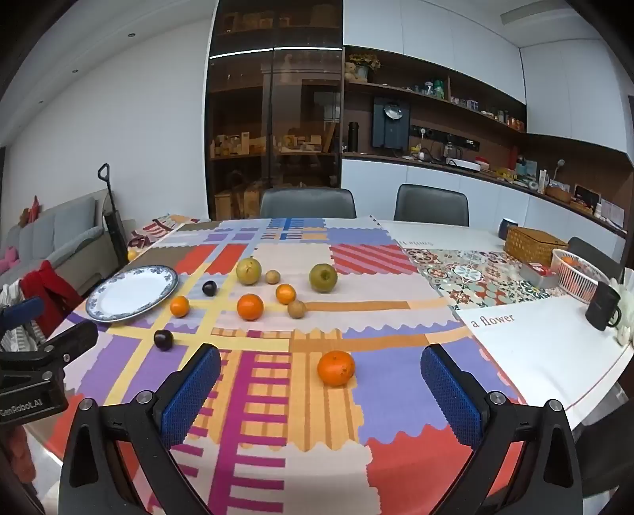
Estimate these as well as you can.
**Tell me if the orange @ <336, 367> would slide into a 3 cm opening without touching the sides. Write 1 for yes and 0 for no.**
0

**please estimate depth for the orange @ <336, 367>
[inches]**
9 in.

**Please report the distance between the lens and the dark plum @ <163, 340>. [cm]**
27 cm.

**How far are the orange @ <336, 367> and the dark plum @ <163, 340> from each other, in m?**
0.22 m.

